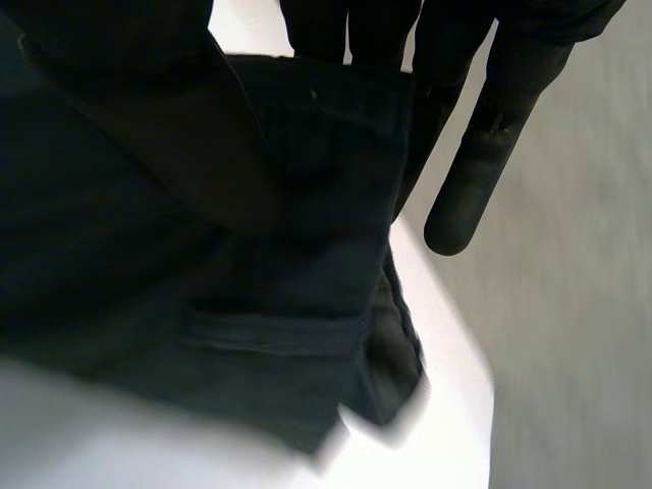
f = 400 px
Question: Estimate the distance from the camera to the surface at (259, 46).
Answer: About 53.3 cm

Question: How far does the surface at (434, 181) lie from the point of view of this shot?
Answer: About 62.5 cm

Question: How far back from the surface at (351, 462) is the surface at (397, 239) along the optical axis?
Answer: About 24.4 cm

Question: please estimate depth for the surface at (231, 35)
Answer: About 49.4 cm

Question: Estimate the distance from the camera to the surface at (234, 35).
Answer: About 49.8 cm

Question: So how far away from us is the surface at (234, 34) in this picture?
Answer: About 49.9 cm

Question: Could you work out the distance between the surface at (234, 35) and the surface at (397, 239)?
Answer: About 34.8 cm

